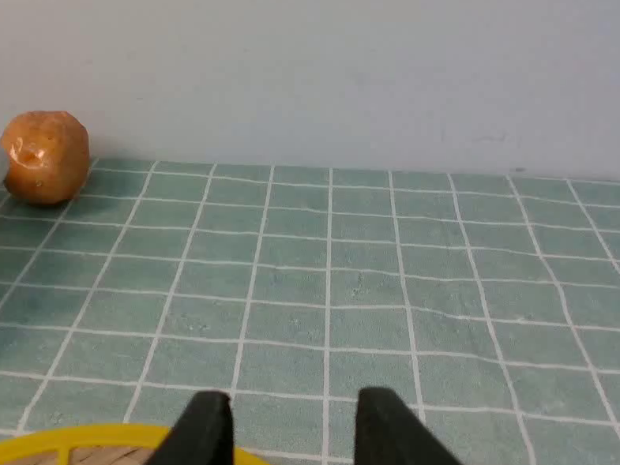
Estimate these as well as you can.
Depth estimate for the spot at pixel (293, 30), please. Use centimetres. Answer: 50.9 centimetres
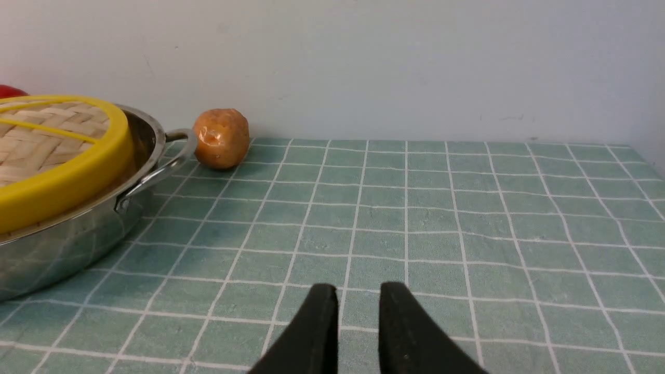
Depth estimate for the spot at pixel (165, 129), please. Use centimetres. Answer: 59.5 centimetres
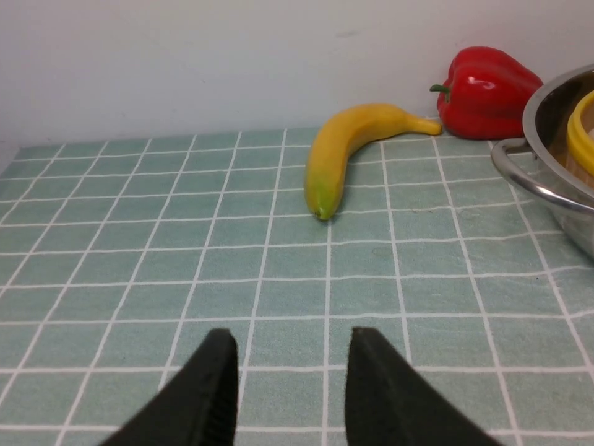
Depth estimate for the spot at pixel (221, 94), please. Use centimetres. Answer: 57.9 centimetres
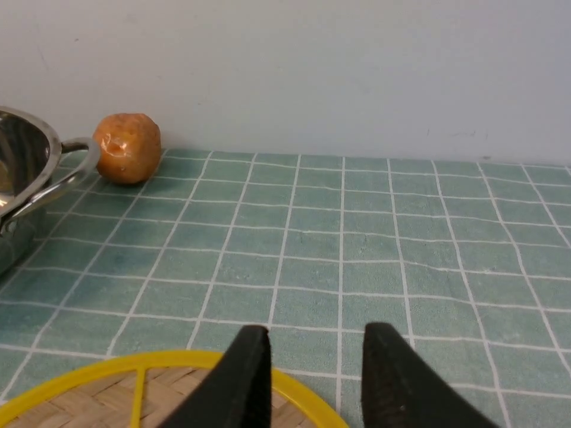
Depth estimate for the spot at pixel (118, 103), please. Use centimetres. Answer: 55.8 centimetres
